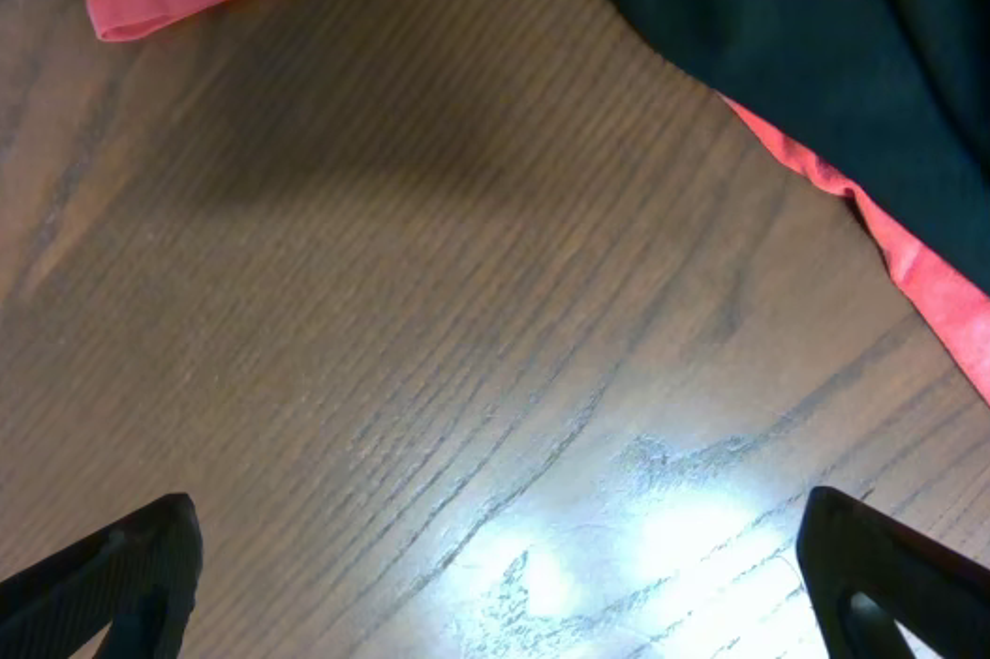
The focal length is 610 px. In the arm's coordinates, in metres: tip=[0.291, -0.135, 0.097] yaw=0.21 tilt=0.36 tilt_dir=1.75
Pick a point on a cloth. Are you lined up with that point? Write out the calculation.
Cloth: pixel (927, 79)
Where the gripper would land: (491, 401)
Gap right in the picture ≈ 0.130 m
Gap up in the picture ≈ 0.101 m
Picture right, in the arm's axes = (cos(yaw), sin(yaw)) = (cos(0.21), sin(0.21)) = (0.978, 0.208)
Picture up, in the arm's axes = (-sin(yaw), cos(yaw)) = (-0.208, 0.978)
Move = gap right × picture right + gap up × picture up = 0.130 × (0.978, 0.208) + 0.101 × (-0.208, 0.978) = (0.106, 0.126) m
Target = tip + move = (0.291, -0.135) + (0.106, 0.126) = (0.397, -0.009) m
Length of the move = √(0.106² + 0.126²) = 0.165 m
Lined up (within 0.02 m)? 0.165 ≥ 0.02, so no
